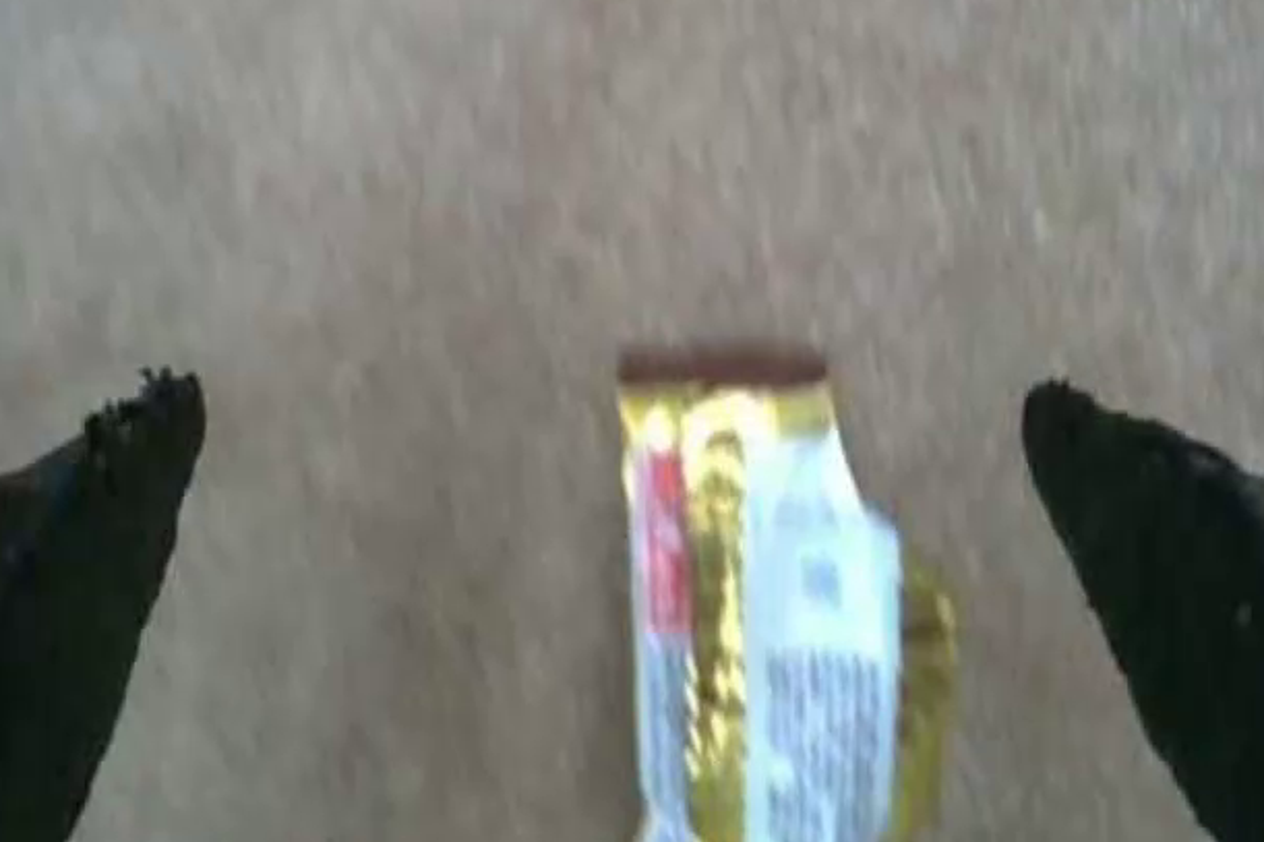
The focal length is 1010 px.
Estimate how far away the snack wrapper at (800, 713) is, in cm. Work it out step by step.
Actual size ≈ 7.3 cm
Opposite edges: (635, 703), (939, 722)
Size in the image = sqrt((939 - 635)^2 + (722 - 703)^2) = 305 px
Distance = focal length * actual size / size in the image = 1010 * 7.3 / 305 = 24.2 cm
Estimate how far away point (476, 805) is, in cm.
26.8
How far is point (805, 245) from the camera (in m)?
0.29
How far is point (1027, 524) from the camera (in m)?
0.25
